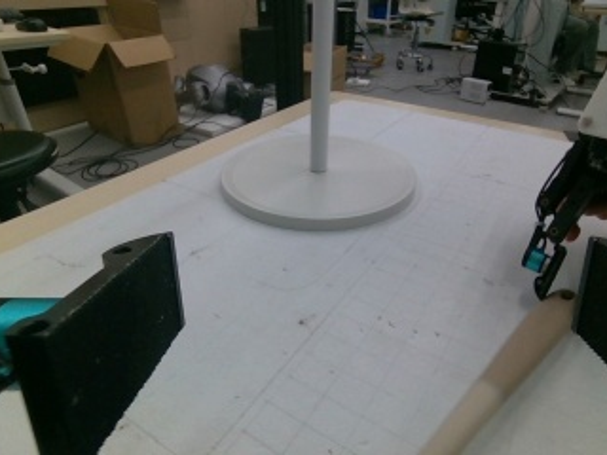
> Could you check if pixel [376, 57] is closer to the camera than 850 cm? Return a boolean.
True
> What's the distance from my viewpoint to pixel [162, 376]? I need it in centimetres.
24
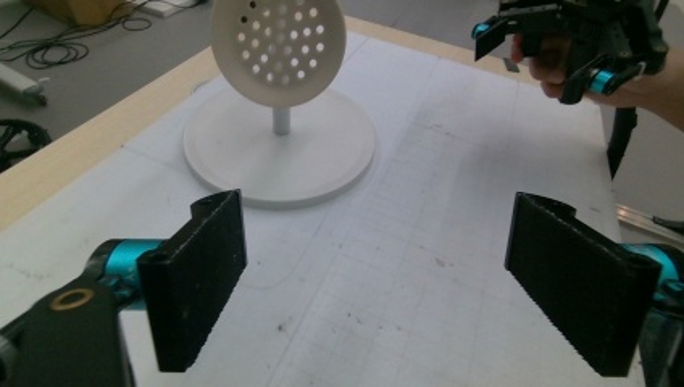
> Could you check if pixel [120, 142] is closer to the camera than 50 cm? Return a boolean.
True
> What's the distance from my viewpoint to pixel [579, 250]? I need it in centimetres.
7
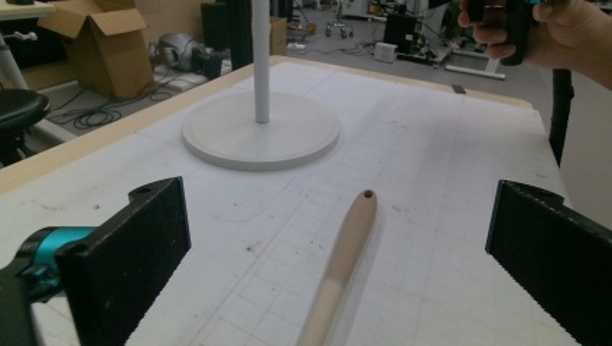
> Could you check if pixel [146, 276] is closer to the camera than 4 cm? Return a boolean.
False
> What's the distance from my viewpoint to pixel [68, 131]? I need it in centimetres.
152
